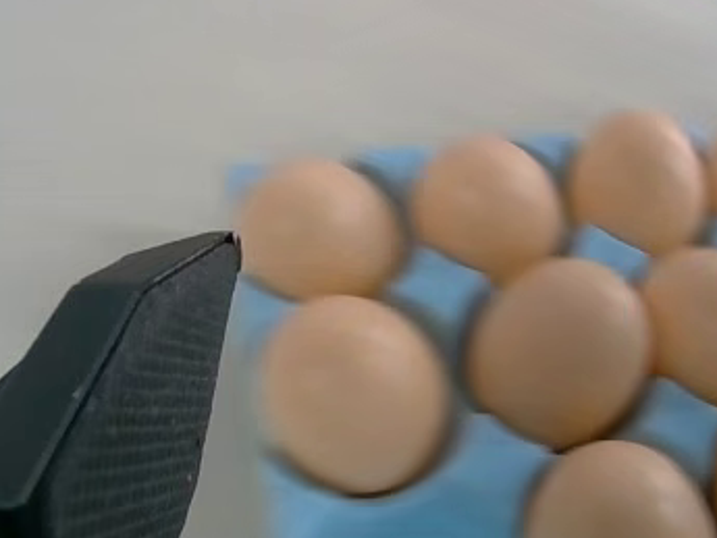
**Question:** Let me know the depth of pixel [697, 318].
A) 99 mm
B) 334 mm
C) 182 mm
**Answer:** C

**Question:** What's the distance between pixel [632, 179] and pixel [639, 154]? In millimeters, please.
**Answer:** 7 mm

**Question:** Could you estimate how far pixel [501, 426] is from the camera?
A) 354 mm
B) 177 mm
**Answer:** B

